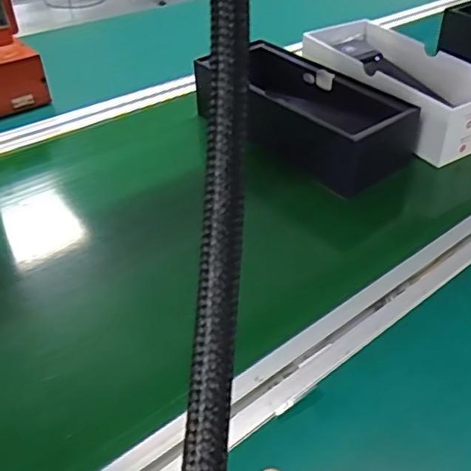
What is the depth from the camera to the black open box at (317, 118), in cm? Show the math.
Edge pixels: (194, 65), (410, 159)
Real size parallel to the image plane ~ 27.8 cm
Size in pixels = sqrt((410 - 194)**2 + (159 - 65)**2) = 236 px
Focal length ~ 560 px
Distance = focal length * real size / size in pixels = 560 * 27.8 / 236 = 66.0 cm
